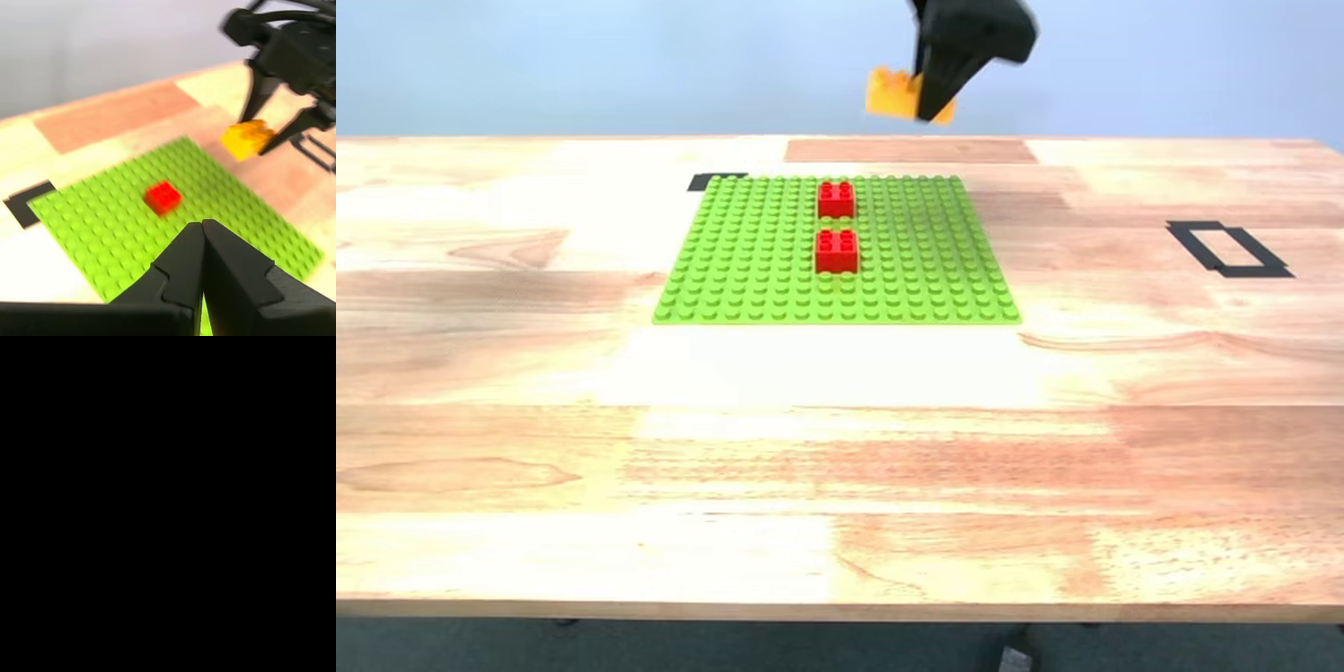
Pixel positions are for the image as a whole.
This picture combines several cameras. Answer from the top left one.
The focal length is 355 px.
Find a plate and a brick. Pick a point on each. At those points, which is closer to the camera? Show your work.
Plate: pixel (117, 226), depth ≈ 38.7 cm
Brick: pixel (247, 138), depth ≈ 34.6 cm
Comparison: 34.6 < 38.7
Closer to the camera: brick
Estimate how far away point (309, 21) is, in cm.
28.9
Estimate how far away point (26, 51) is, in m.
0.982
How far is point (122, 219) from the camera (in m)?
0.392
